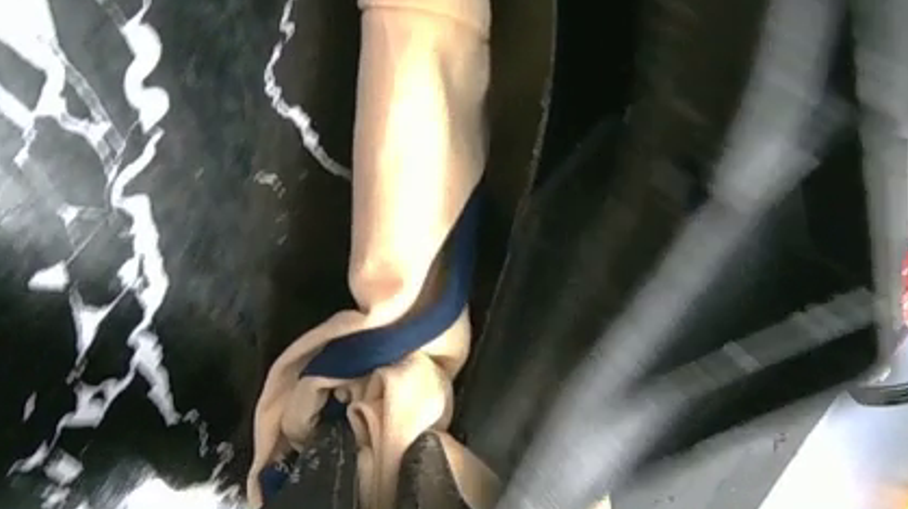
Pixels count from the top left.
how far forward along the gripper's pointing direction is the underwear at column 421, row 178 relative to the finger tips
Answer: around 2.1 cm
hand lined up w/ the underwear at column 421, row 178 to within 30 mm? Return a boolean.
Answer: false
